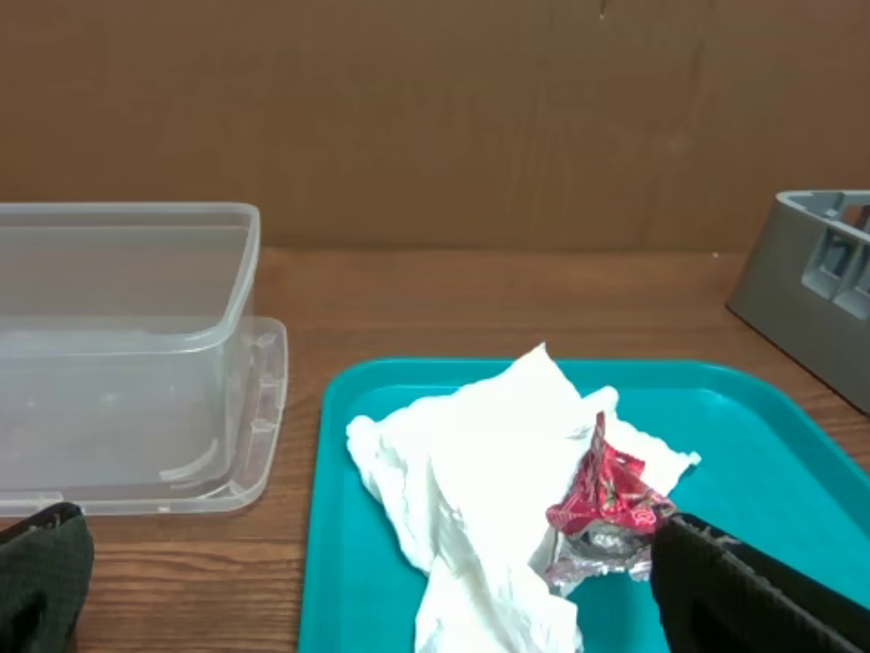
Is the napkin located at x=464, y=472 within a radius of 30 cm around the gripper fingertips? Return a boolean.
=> True
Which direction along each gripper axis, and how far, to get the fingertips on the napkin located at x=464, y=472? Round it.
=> Go 5 cm right, 13 cm down and 17 cm forward.
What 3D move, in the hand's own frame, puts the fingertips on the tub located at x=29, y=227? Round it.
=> The fingertips will meet the tub located at x=29, y=227 after a gripper-frame move of 23 cm left, 4 cm down and 31 cm forward.
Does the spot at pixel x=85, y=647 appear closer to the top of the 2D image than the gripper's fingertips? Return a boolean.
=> False.
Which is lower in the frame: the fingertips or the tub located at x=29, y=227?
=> In the frame, the fingertips appear lower than the tub located at x=29, y=227.
